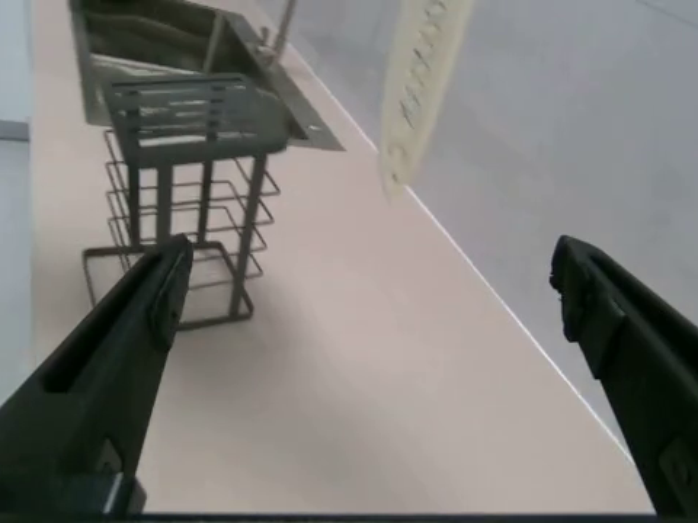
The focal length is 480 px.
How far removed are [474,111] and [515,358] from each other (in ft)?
1.182

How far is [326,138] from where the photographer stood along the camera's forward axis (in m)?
0.775

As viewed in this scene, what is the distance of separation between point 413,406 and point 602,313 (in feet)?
1.208

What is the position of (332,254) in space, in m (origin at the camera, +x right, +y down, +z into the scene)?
(-0.021, -0.008, 0.570)

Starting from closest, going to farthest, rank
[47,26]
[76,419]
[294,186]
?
[76,419]
[294,186]
[47,26]

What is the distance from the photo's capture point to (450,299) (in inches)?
22.42

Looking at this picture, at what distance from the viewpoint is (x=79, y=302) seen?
431 mm

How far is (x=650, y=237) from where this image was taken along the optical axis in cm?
47.6

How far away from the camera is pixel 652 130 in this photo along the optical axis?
1.547ft

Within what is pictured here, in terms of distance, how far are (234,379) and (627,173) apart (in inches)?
17.38

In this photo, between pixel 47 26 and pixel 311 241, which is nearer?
pixel 311 241

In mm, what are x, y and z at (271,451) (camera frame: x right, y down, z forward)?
(-62, 149, 373)

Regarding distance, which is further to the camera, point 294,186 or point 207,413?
point 294,186

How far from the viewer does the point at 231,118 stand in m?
0.361

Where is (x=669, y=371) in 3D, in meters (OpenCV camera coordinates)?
(0.053, 0.018, 0.079)

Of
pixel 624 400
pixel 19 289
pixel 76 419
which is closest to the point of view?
pixel 76 419

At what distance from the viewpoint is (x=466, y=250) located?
2.312 ft

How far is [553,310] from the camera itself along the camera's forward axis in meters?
0.580

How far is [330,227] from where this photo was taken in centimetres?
61.3

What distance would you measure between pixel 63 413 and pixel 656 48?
22.61 inches

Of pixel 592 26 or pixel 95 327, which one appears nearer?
pixel 95 327

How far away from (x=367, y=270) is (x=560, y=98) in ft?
1.005

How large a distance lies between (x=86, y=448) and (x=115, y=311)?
0.090ft
